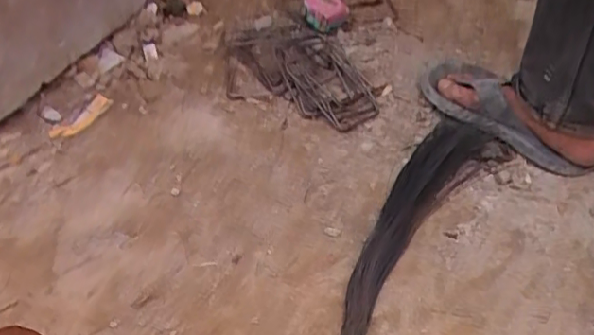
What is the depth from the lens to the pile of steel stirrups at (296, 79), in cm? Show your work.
Opposite edges: (226, 51), (375, 96)
Real span across the line of sight ≈ 26.7 cm
Apparent span = sqrt((375 - 226)^2 + (96 - 51)^2) = 156 px
Focal length ≈ 570 px
Depth = focal length * real span / apparent span = 570 * 26.7 / 156 = 97.6 cm
